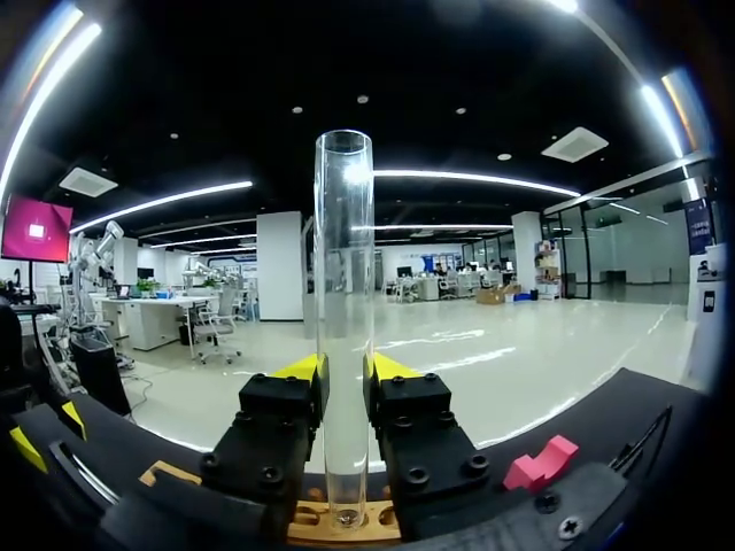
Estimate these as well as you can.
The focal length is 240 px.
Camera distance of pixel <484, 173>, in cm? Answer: 362.0
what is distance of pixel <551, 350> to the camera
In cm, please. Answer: 200.8
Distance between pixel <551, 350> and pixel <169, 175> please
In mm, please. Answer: 5679
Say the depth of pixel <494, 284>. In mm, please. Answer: 5366
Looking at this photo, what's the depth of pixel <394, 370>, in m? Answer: 0.092
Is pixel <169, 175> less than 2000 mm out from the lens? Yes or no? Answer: No.
